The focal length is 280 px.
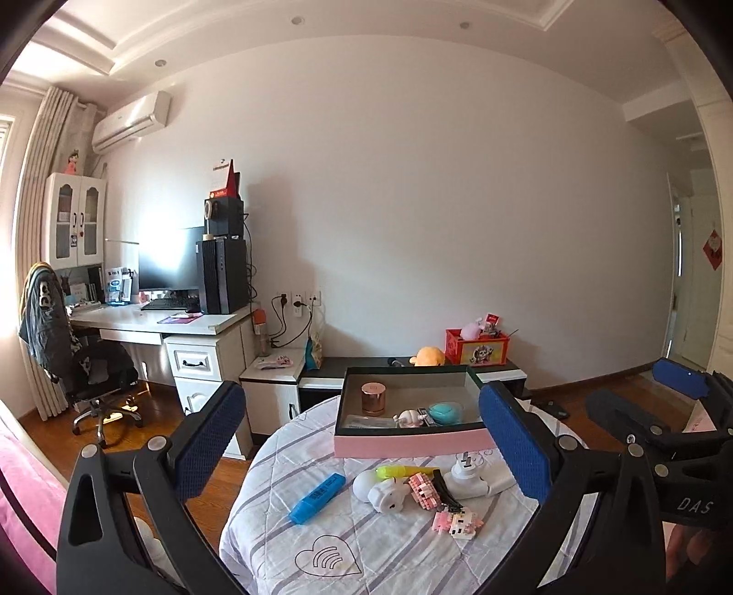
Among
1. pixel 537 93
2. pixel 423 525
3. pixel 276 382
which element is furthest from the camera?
pixel 537 93

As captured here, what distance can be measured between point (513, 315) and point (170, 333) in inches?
76.51

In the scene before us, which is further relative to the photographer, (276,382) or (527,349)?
(527,349)

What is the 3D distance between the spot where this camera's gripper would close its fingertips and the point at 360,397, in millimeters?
480

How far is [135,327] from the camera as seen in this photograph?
1074 mm

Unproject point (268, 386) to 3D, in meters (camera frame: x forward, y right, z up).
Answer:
(1.273, -0.444, -0.414)

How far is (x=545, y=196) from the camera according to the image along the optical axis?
150.8 centimetres

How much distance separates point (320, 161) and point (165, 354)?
1742 millimetres

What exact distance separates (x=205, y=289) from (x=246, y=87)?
141.1 centimetres

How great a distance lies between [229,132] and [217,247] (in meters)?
0.891

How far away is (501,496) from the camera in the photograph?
28.1 centimetres

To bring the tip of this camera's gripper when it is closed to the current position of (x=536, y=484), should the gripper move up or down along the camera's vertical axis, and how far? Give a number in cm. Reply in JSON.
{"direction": "down", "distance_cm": 1.9}

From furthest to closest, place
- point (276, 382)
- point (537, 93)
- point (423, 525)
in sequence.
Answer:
point (537, 93) > point (276, 382) > point (423, 525)

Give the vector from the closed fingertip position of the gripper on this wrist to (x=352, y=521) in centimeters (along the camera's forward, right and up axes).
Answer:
(13.8, -0.8, -23.6)

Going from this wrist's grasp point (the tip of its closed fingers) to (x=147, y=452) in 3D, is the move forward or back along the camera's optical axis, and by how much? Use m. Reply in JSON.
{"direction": "back", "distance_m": 0.075}

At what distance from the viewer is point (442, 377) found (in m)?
0.616

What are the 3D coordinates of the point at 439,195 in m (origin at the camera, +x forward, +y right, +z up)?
(1.522, 0.464, 0.618)

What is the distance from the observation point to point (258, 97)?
141.6 centimetres

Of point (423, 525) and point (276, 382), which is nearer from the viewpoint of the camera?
point (423, 525)

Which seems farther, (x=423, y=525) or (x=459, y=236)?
(x=459, y=236)

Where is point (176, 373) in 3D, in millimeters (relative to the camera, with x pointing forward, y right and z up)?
(1107, -876, -346)

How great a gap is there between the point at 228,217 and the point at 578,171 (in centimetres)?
236.7

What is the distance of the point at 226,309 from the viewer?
1.283 meters

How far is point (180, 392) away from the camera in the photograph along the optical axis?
1129 mm

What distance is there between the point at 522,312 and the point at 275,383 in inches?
60.64

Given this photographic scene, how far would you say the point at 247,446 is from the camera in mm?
1265

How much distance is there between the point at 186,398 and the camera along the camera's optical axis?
1136mm
